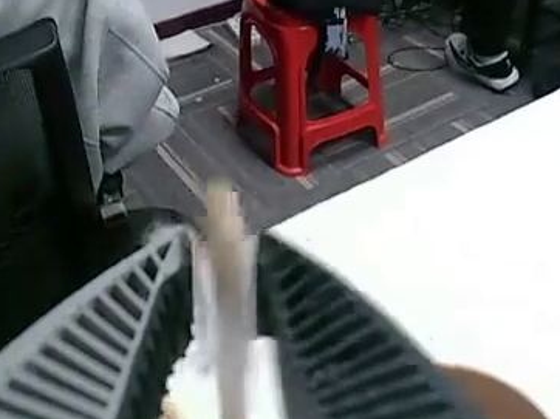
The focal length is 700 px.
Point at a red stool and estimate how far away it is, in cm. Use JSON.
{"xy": [291, 36], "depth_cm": 154.5}
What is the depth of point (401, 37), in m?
2.267
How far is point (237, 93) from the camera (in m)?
2.074
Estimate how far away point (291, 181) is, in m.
1.748
